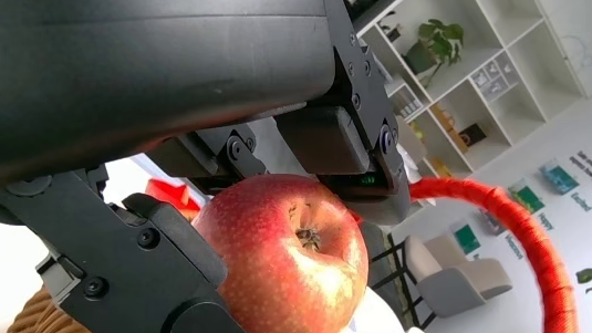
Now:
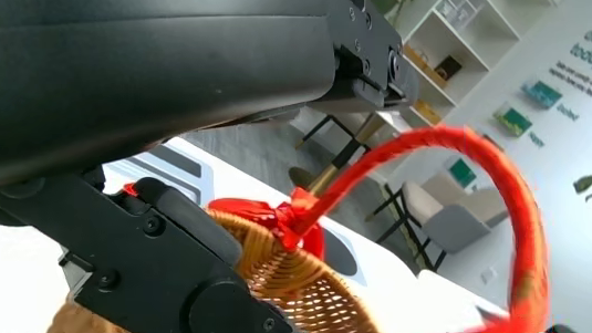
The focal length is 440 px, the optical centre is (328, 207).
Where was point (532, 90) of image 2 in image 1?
[550, 173]
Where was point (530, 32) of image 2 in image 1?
[558, 118]
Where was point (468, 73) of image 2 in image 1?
[491, 144]
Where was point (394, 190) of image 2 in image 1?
[396, 242]
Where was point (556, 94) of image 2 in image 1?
[572, 182]
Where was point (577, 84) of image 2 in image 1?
out of view
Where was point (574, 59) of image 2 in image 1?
out of view
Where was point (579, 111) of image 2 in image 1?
out of view
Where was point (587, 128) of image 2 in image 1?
out of view
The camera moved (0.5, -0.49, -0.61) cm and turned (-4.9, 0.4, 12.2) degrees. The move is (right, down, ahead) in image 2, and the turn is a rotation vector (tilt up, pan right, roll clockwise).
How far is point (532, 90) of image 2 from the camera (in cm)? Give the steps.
In image 1: (550, 173)
Lens distortion: small
Without the rotation = (550, 173) rotated by (4.9, -0.4, -12.2) degrees = (533, 89)
Shift in x = 533 - 532 = 1 px, too small to triangulate
Depth by eye: about 325.3 cm
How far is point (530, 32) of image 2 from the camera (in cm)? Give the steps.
In image 1: (558, 118)
Lens distortion: small
Without the rotation = (558, 118) rotated by (4.9, -0.4, -12.2) degrees = (532, 31)
Shift in x = 532 - 530 = 2 px, too small to triangulate
Depth by eye: about 347.4 cm
